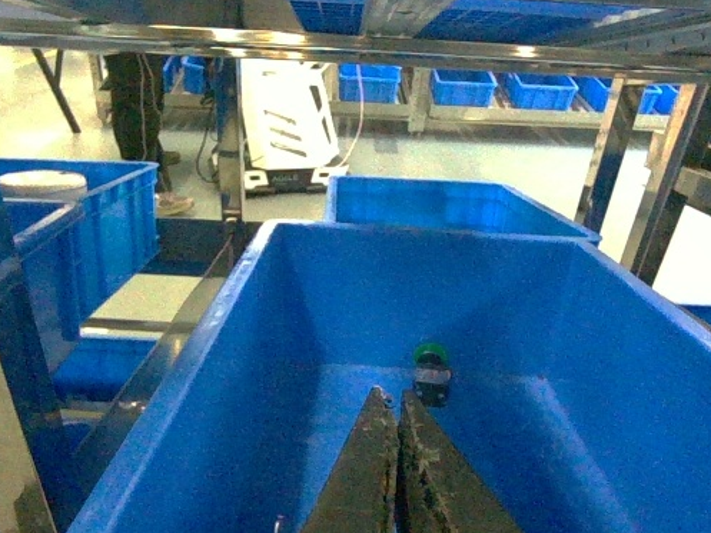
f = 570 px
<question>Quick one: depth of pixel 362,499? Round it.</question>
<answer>Approx. 7 cm.</answer>
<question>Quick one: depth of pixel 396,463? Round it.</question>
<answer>Approx. 8 cm.</answer>
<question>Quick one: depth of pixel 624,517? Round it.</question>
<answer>Approx. 46 cm.</answer>
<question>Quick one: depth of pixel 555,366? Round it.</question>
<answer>Approx. 65 cm.</answer>
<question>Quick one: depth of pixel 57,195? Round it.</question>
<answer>Approx. 94 cm.</answer>
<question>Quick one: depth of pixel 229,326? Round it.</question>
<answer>Approx. 40 cm.</answer>
